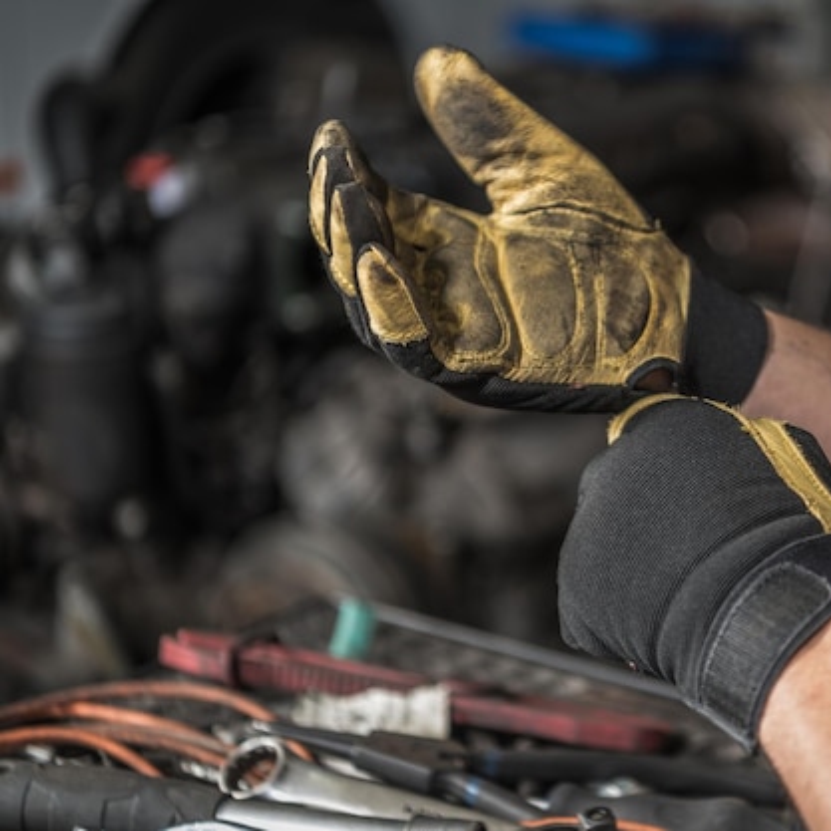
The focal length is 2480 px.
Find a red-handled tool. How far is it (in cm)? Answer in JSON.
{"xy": [361, 674], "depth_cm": 113.3}
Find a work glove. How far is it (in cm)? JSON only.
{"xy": [521, 268], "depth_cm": 100.0}
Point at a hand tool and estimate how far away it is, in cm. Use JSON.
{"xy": [531, 766], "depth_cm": 104.3}
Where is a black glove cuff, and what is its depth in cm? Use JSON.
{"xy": [792, 622], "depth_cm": 85.4}
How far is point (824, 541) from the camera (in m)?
0.873
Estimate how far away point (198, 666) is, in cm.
113.3
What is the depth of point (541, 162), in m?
1.035
